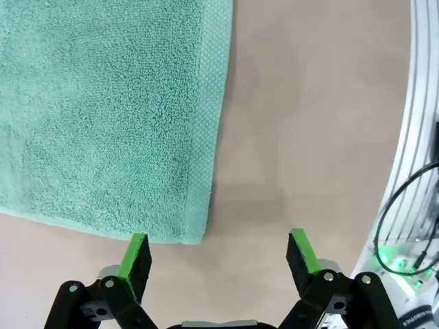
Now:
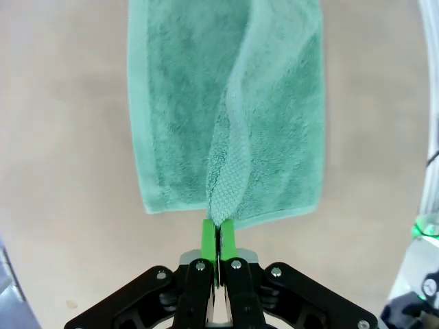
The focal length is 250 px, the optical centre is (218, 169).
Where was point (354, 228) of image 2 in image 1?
[225, 281]
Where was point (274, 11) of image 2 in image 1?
out of view
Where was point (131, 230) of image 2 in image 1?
out of view
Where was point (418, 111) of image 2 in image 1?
[371, 111]
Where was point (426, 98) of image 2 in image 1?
[394, 89]
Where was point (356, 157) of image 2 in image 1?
[217, 185]
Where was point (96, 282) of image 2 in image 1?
out of view
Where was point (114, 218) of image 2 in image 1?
out of view
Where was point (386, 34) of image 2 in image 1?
out of view
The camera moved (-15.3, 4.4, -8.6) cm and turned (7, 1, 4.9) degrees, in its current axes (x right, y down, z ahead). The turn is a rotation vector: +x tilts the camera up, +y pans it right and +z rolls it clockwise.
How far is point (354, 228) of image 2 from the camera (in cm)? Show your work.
In image 1: (225, 281)
Lens distortion: too large to triangulate
Estimated depth ≈ 26.6 cm
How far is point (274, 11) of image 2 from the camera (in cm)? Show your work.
In image 1: out of view, so can't triangulate
Estimated depth ≈ 20.1 cm
